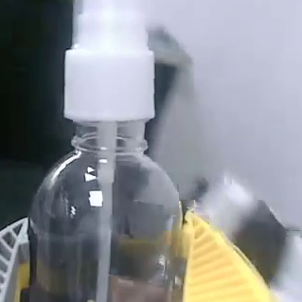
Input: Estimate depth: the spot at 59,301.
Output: 11.1 centimeters
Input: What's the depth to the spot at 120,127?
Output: 11.1 centimeters
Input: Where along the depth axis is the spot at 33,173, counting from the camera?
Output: 44.4 centimeters
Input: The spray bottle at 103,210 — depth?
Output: 10.8 centimeters
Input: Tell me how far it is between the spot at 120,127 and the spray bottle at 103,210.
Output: 2.2 centimeters
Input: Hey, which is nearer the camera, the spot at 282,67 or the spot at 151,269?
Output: the spot at 151,269
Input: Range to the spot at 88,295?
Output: 10.9 centimeters
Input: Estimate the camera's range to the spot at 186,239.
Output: 12.0 centimeters
